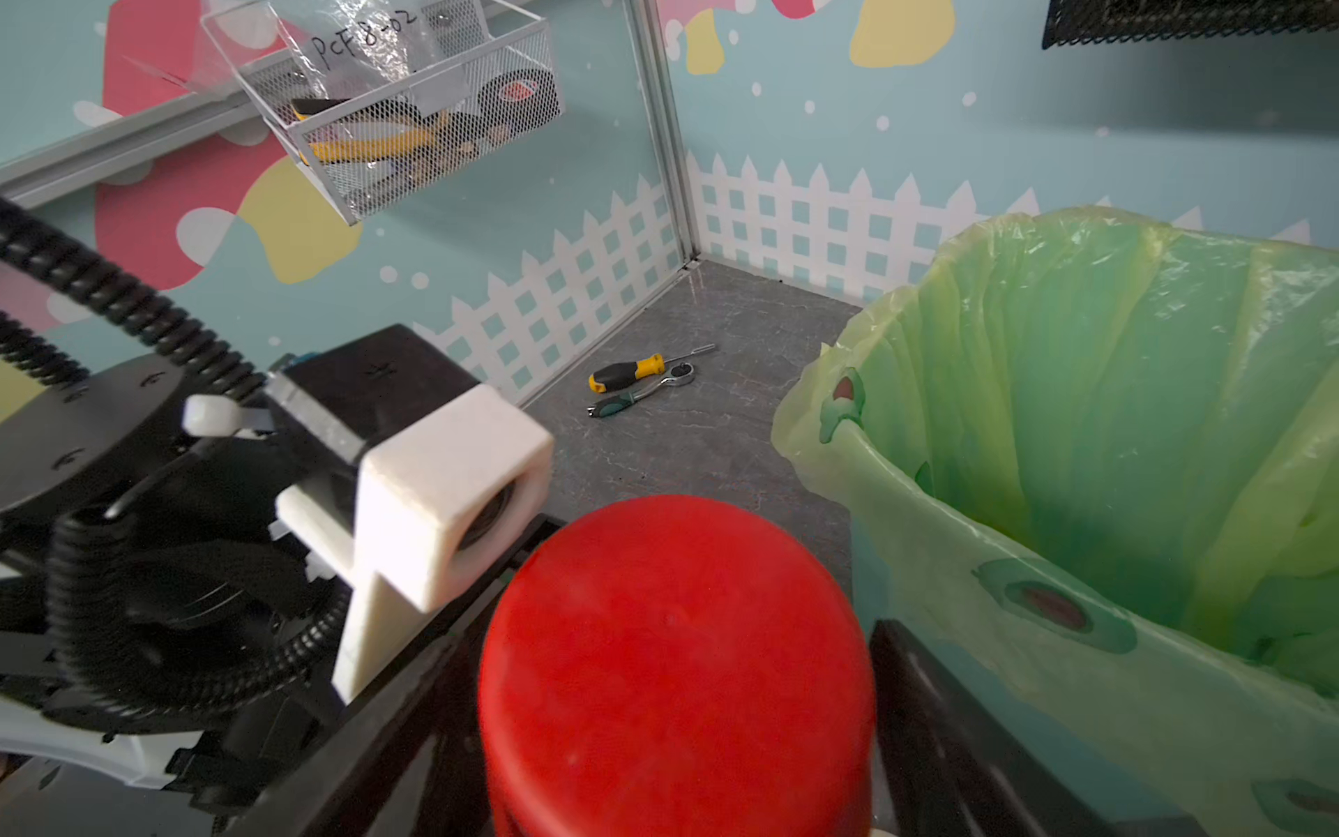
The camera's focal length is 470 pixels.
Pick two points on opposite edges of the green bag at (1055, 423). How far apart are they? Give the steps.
Physical size ≈ 24.5 cm
Endpoints: (1055, 213), (1055, 720)
Apparent size = 720 − 213 = 507 px
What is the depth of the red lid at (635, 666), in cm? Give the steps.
Physical size ≈ 6.1 cm
Endpoints: (482, 666), (869, 666)
Apparent size = 869 − 482 = 387 px
Distance = focal length × physical size / apparent size = 470 × 6.1 / 387 = 7.4 cm
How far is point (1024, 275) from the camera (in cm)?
27.9
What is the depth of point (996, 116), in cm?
46.9
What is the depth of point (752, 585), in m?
0.08
